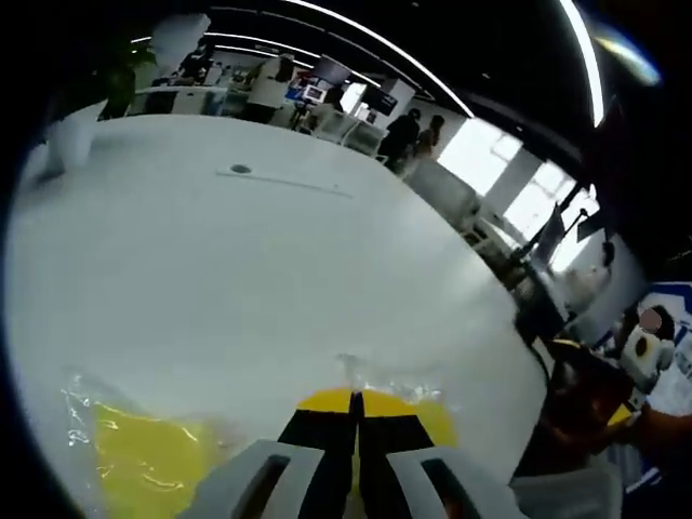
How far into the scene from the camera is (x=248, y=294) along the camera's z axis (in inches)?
7.24

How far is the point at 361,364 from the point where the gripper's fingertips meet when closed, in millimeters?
73

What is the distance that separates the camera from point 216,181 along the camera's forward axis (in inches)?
10.70

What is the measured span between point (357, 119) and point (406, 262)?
2.439 metres

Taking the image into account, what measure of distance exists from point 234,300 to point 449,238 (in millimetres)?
596

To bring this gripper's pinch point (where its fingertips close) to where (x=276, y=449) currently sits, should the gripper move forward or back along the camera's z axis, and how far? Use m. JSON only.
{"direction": "back", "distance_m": 0.074}

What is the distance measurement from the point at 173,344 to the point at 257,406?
75mm

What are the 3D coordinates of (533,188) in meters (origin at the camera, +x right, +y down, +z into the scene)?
(3.214, -1.695, 3.009)

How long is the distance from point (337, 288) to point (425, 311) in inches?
5.04

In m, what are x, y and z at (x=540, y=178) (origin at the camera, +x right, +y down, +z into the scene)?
(3.335, -1.875, 2.872)

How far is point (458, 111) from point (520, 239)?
3.316m

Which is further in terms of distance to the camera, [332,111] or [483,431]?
[332,111]

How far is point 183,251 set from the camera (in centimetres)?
17.2

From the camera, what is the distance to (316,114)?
6.581 feet

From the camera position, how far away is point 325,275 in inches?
9.93

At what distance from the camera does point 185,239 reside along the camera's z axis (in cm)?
18.1

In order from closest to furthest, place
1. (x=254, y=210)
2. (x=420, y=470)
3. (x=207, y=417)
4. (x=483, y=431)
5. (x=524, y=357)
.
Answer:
1. (x=420, y=470)
2. (x=207, y=417)
3. (x=483, y=431)
4. (x=254, y=210)
5. (x=524, y=357)

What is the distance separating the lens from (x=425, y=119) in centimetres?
453.5

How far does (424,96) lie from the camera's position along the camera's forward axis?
4291 millimetres

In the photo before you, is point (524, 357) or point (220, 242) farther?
point (524, 357)

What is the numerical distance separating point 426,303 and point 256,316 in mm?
227

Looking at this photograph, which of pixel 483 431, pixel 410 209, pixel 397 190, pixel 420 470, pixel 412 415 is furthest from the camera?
pixel 397 190

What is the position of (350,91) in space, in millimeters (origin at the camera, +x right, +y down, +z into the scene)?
(-190, -5131, 4596)

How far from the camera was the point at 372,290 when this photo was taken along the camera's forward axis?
0.896 ft

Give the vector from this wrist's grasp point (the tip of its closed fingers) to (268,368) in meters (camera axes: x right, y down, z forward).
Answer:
(-0.063, 0.013, 0.026)

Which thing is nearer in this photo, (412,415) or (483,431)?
(412,415)

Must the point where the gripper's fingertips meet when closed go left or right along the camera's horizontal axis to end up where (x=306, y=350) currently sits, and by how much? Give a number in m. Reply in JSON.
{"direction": "left", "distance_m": 0.039}
